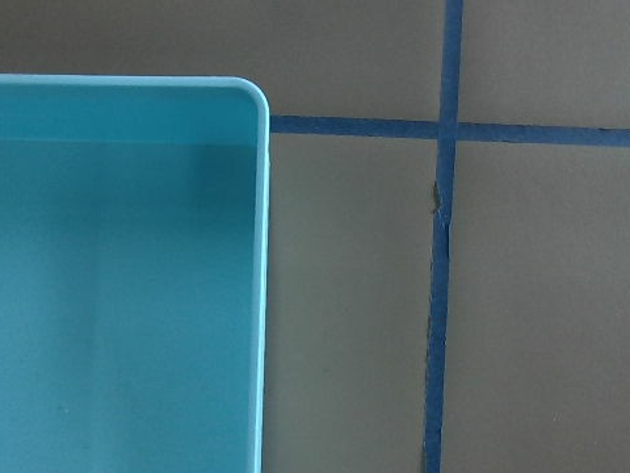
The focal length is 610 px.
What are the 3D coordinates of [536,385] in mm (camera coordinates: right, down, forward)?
(126, 85, 344)

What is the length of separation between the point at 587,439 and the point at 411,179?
17.9cm

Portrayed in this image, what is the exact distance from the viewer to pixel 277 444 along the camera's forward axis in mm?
346

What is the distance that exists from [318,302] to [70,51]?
0.668 feet

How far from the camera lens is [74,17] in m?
0.354

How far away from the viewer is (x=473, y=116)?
1.138 feet

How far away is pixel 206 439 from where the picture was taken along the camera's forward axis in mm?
345

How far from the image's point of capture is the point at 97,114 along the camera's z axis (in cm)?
29.4

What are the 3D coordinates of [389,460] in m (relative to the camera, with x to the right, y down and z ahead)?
(0.042, 0.128, 0.345)

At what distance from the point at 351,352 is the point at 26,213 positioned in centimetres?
20.2

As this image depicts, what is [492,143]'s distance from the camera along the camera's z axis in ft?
1.137

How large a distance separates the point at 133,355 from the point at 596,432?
0.268 m

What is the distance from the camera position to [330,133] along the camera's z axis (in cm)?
34.9

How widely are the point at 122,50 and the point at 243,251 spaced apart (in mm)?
135

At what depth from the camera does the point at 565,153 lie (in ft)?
1.133

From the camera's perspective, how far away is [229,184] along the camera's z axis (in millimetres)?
347

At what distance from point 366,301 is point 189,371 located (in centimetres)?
10.8

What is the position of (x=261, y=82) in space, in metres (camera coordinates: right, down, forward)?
(-0.031, -0.089, 0.350)
